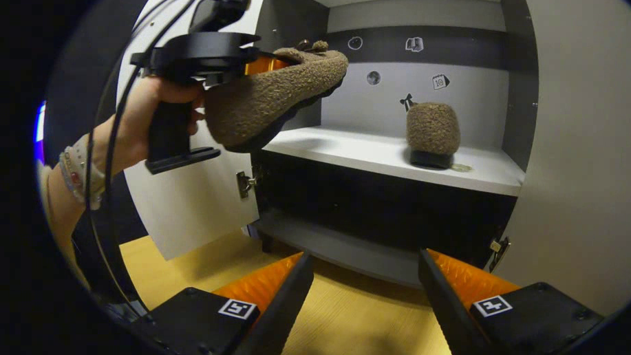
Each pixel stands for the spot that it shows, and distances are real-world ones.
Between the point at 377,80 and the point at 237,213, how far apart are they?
482mm

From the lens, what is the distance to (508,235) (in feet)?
0.575

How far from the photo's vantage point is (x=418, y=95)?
43.8 centimetres

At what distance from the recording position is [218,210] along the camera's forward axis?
1.312 ft

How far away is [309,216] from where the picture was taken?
19.59 inches

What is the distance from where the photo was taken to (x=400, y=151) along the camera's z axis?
1.084 feet

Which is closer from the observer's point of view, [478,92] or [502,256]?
[502,256]

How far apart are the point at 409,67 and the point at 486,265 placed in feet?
1.627

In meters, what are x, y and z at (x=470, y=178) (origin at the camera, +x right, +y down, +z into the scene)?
(0.176, 0.005, 0.207)

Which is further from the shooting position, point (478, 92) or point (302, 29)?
point (302, 29)

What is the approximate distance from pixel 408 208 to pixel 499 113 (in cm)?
34.2

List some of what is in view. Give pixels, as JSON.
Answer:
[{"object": "yellow wooden floor", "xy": [348, 331]}, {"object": "bow-tied slipper", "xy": [270, 98]}]

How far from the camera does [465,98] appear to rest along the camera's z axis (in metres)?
0.373

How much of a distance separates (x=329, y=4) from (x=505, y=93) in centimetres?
57.0

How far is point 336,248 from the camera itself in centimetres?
38.4

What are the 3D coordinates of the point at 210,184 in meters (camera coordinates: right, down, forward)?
(-0.198, 0.019, 0.376)

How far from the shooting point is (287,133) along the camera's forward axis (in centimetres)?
49.8

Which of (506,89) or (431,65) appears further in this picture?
(431,65)
